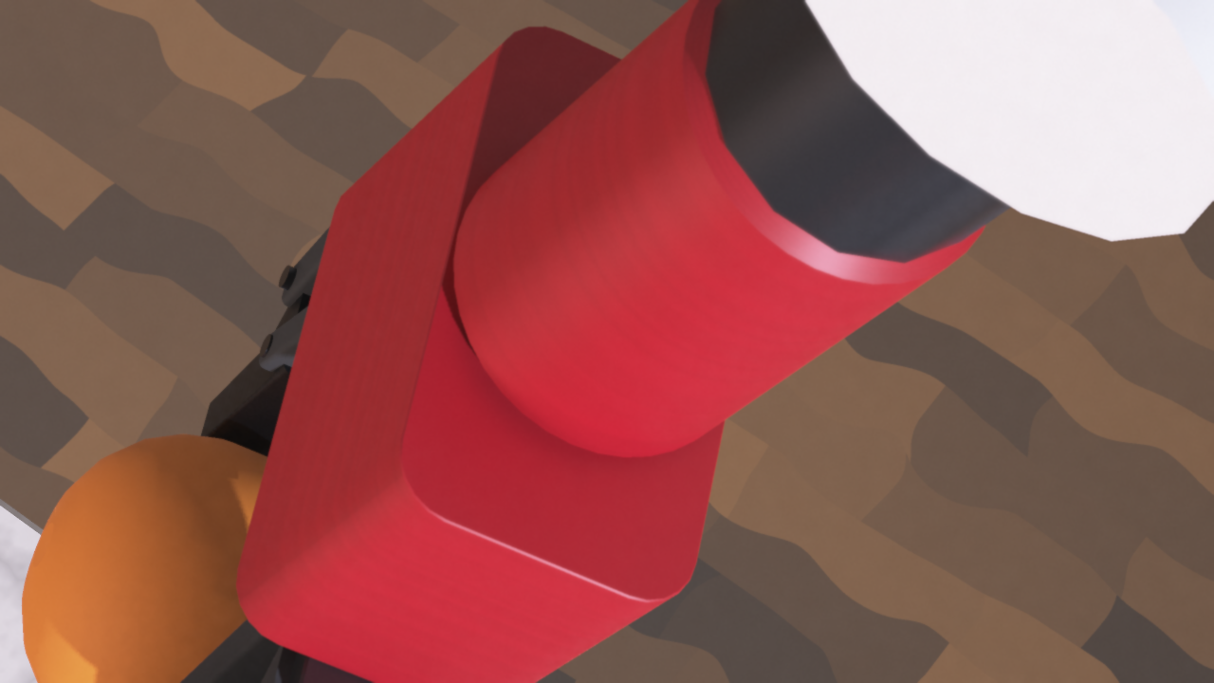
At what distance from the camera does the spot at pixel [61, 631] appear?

0.68 meters

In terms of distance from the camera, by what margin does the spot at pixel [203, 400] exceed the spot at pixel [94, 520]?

1.28 meters

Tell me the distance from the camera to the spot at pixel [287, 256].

2.00 meters

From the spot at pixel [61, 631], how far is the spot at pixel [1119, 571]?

1.29 meters

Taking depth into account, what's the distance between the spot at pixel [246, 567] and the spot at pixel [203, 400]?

1.37 meters

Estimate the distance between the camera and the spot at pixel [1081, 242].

2.01 meters

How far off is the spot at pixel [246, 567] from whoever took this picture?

0.59 meters

